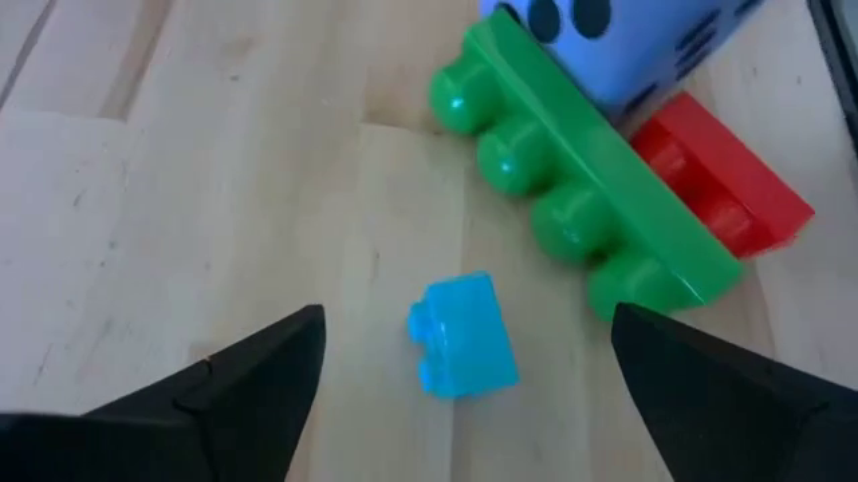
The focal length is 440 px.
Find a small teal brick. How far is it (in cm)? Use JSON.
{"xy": [465, 367], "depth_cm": 11.7}
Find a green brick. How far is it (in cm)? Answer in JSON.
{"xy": [611, 221], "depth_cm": 14.6}
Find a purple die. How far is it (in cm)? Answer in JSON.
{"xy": [626, 44], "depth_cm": 13.6}
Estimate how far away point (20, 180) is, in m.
0.151
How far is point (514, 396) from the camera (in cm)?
14.7
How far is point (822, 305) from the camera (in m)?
0.174
